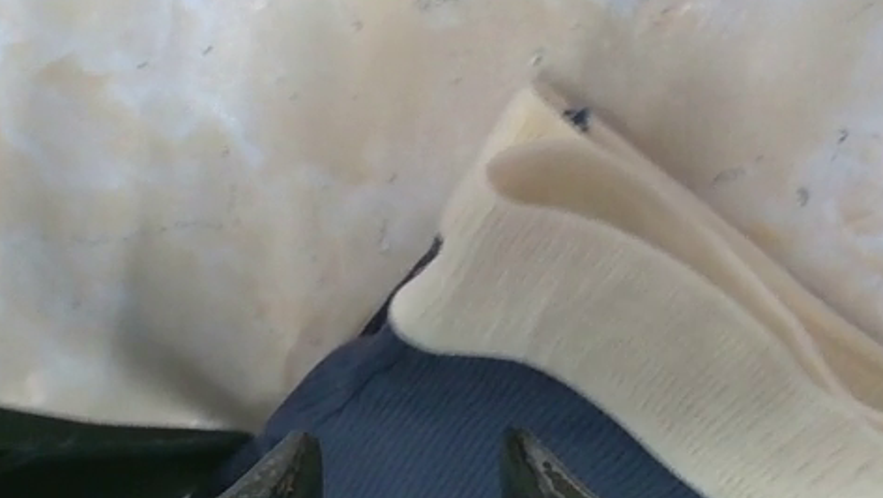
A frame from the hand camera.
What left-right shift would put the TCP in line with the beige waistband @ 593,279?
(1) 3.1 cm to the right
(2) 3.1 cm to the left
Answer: 1
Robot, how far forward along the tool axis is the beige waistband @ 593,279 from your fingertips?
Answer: 1.3 cm
